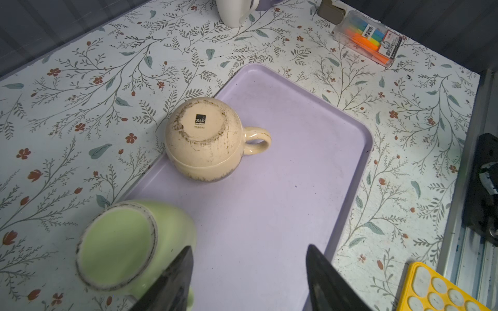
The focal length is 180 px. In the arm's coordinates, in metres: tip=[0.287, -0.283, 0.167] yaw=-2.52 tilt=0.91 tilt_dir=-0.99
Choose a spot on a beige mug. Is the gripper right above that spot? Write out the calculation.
Beige mug: at (205, 137)
Going straight down, the gripper lands at: (240, 249)
Error right in the image: about -0.042 m
Error up in the image: about 0.101 m
Image right, in the arm's axes = (cos(yaw), sin(yaw)) = (cos(-2.52), sin(-2.52)) = (-0.813, -0.582)
Image up, in the arm's axes = (-sin(yaw), cos(yaw)) = (0.582, -0.813)
Move = error right * image right + error up * image up = -0.042 * (-0.813, -0.582) + 0.101 * (0.582, -0.813) = (0.093, -0.058) m
Goal = tip + move = (0.287, -0.283) + (0.093, -0.058) = (0.380, -0.341) m
Length of the move = sqrt(0.093^2 + (-0.058)^2) = 0.110 m
Lined up (within 0.02 m)? 0.110 >= 0.02, so no
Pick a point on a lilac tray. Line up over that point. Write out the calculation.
Lilac tray: at (296, 161)
Going straight down, the gripper lands at: (240, 249)
Error right in the image: about 0.089 m
Error up in the image: about 0.118 m
Image right, in the arm's axes = (cos(yaw), sin(yaw)) = (cos(-2.52), sin(-2.52)) = (-0.813, -0.582)
Image up, in the arm's axes = (-sin(yaw), cos(yaw)) = (0.582, -0.813)
Move = error right * image right + error up * image up = 0.089 * (-0.813, -0.582) + 0.118 * (0.582, -0.813) = (-0.004, -0.148) m
Goal = tip + move = (0.287, -0.283) + (-0.004, -0.148) = (0.283, -0.431) m
Length of the move = sqrt((-0.004)^2 + (-0.148)^2) = 0.148 m
Lined up to begin with (within 0.02 m)? 0.148 >= 0.02, so no
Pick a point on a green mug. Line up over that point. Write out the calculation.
Green mug: at (118, 242)
Going straight down, the gripper lands at: (240, 249)
Error right in the image: about -0.097 m
Error up in the image: about 0.007 m
Image right, in the arm's axes = (cos(yaw), sin(yaw)) = (cos(-2.52), sin(-2.52)) = (-0.813, -0.582)
Image up, in the arm's axes = (-sin(yaw), cos(yaw)) = (0.582, -0.813)
Move = error right * image right + error up * image up = -0.097 * (-0.813, -0.582) + 0.007 * (0.582, -0.813) = (0.083, 0.051) m
Goal = tip + move = (0.287, -0.283) + (0.083, 0.051) = (0.370, -0.232) m
Length of the move = sqrt(0.083^2 + 0.051^2) = 0.097 m
Lined up to begin with (within 0.02 m)? 0.097 >= 0.02, so no
